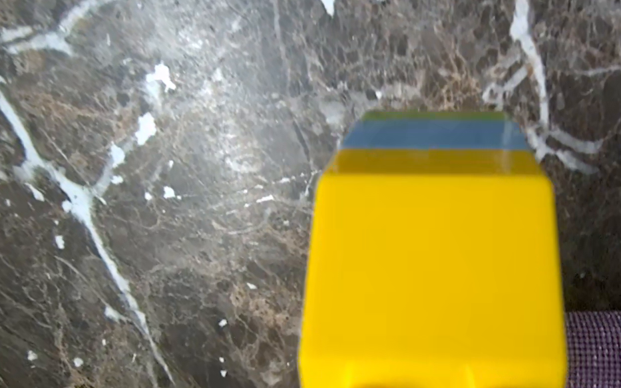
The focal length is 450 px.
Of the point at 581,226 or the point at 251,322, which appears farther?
the point at 251,322

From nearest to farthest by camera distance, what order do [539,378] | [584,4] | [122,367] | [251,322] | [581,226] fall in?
[539,378], [584,4], [581,226], [251,322], [122,367]

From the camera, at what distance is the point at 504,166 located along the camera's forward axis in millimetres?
56

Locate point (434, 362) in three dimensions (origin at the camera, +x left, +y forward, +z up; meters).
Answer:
(-0.014, 0.047, -0.018)

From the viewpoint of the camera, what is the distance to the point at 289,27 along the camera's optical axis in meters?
0.197

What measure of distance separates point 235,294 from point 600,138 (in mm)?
188

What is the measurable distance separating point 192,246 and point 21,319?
0.111 meters

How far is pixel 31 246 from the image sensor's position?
269 mm

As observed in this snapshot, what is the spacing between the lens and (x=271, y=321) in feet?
0.791

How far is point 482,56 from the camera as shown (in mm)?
175

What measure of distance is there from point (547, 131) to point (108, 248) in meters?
0.219

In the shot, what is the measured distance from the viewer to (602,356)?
0.526 feet

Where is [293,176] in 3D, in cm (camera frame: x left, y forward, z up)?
(0.5, 21.5, 0.7)

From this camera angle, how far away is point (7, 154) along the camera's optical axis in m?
0.256

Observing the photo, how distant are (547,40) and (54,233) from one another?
0.818 feet

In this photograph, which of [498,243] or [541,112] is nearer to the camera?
[498,243]

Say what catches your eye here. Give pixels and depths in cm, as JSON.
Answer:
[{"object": "yellow toy block", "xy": [432, 287], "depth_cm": 5.0}]

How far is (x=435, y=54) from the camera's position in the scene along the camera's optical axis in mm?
180
